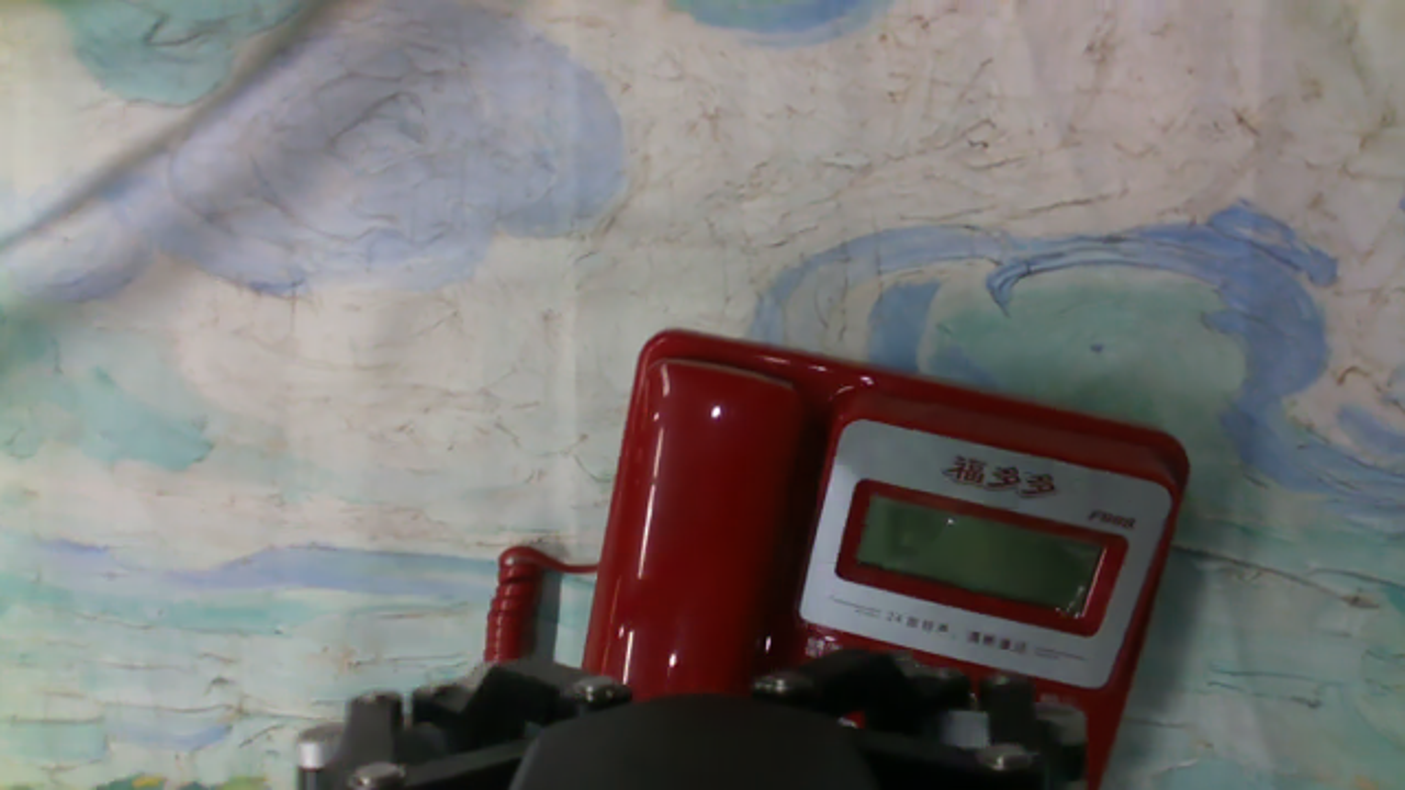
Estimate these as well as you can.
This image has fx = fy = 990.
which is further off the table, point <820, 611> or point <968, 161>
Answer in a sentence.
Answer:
Point <820, 611> is higher.
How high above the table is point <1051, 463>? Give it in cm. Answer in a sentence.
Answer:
Its height is 6.4 cm.
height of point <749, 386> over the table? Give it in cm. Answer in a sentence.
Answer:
Its height is 5.0 cm.
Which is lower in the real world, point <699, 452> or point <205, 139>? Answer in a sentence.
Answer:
Point <205, 139> is lower.
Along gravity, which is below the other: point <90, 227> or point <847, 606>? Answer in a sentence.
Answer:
Point <90, 227> is lower.
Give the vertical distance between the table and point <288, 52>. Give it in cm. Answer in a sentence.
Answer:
It's 1.6 cm up.
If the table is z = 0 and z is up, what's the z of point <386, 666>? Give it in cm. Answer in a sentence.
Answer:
Its height is 0.0 cm.
